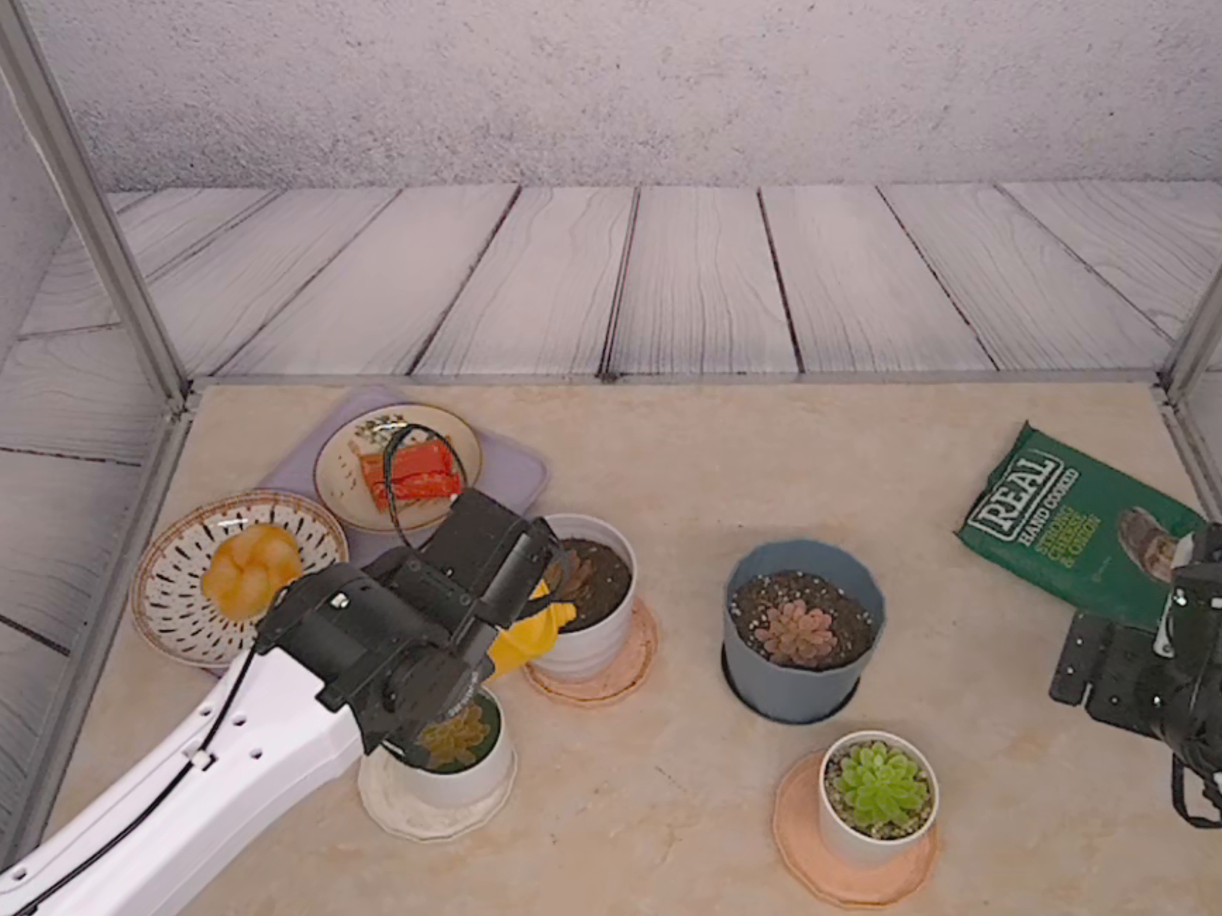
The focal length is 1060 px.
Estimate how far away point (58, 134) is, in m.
1.002
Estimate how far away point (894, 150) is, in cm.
104.6
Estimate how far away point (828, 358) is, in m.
1.252
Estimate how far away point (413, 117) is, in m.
1.024
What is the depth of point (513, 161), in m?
1.062
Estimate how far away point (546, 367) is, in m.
1.264
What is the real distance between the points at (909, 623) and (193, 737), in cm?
72.5
